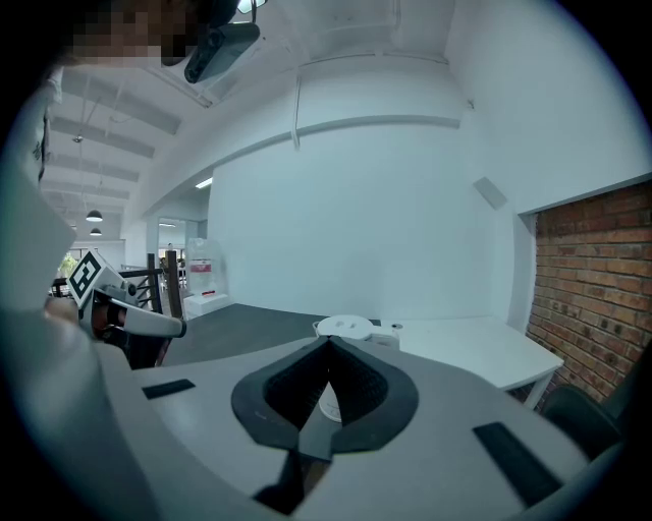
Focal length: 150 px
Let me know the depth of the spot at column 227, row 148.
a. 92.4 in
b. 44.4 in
b.
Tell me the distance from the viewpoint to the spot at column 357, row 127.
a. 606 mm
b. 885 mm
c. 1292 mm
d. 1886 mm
b.
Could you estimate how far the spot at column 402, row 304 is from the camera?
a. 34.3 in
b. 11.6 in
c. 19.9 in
a.
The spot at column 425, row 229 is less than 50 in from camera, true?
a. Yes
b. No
a.
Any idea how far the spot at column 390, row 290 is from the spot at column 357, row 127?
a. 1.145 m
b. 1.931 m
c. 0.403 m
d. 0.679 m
a.
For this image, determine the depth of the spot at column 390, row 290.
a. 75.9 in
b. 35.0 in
b.
